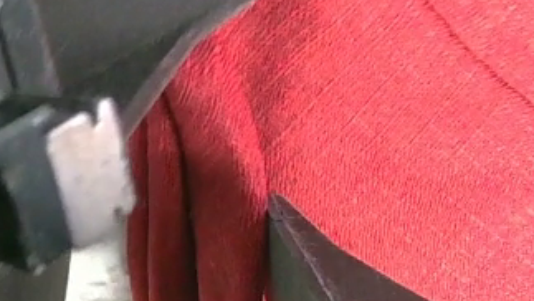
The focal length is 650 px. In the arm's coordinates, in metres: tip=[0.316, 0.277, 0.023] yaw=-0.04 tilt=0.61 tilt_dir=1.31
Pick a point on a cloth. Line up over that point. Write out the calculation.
Cloth: at (462, 73)
Spot straight below the gripper: (163, 213)
Error right in the image ~ 0.075 m
Error up in the image ~ 0.029 m
Image right, in the arm's axes = (cos(yaw), sin(yaw)) = (cos(-0.04), sin(-0.04)) = (0.999, -0.040)
Image up, in the arm's axes = (-sin(yaw), cos(yaw)) = (0.040, 0.999)
Move = error right * image right + error up * image up = 0.075 * (0.999, -0.040) + 0.029 * (0.040, 0.999) = (0.076, 0.026) m
New position = tip + move = (0.316, 0.277) + (0.076, 0.026) = (0.392, 0.303) m
Distance to move = sqrt(0.076**2 + 0.026**2) = 0.080 m
Already lined up (within 0.02 m)? 0.080 >= 0.02, so no
